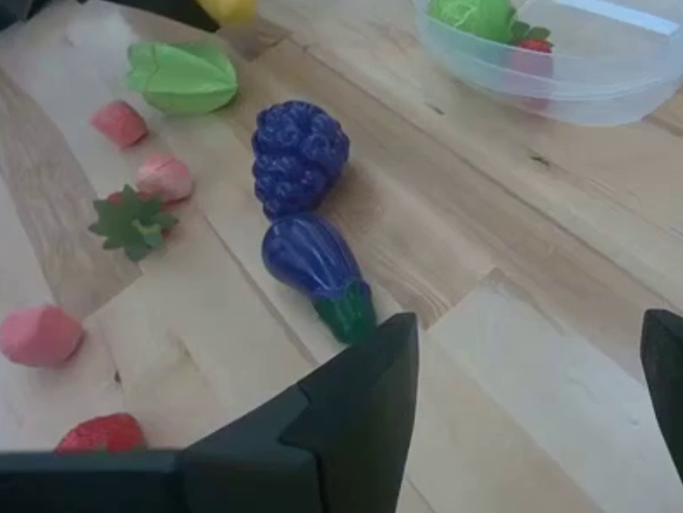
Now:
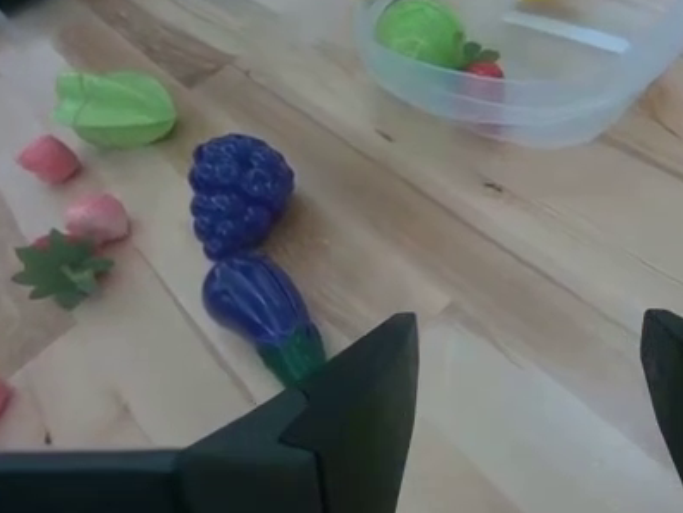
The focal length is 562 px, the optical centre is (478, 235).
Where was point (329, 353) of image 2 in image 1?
[377, 312]
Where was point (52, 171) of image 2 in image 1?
[123, 134]
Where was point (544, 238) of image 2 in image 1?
[588, 211]
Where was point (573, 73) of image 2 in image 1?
[623, 54]
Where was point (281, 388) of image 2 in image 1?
[331, 341]
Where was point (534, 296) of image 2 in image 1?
[576, 266]
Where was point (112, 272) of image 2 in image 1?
[176, 230]
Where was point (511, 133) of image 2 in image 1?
[560, 110]
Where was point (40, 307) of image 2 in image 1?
[111, 258]
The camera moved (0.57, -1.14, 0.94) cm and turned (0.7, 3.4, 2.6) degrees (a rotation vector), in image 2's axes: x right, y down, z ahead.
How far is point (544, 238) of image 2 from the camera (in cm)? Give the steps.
Same point in image 1: (588, 211)
Lens distortion: small
With the camera's turn undone = (588, 211) rotated by (-0.7, -3.4, -2.6) degrees = (553, 214)
Disparity in y = 214 - 238 = -24 px
Pixels from centre = 214 - 235 = -21 px
Depth = (focal length · move down - pixels from centre · move ahead) / disparity = (562 · (-1.14) - (-21) · 0.94) / (-24) = (-640.68 - (-19.74)) / (-24) = -620.94 / (-24) = 25.9 cm
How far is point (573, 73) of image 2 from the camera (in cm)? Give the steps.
Same point in image 1: (623, 54)
Lens distortion: small
With the camera's turn undone = (623, 54) rotated by (-0.7, -3.4, -2.6) degrees = (579, 58)
Disparity in y = 58 - 73 = -15 px
Pixels from centre = 58 - 235 = -177 px
Depth = (focal length · move down - pixels from centre · move ahead) / disparity = (562 · (-1.14) - (-177) · 0.94) / (-15) = (-640.68 - (-166.38)) / (-15) = -474.3 / (-15) = 31.6 cm
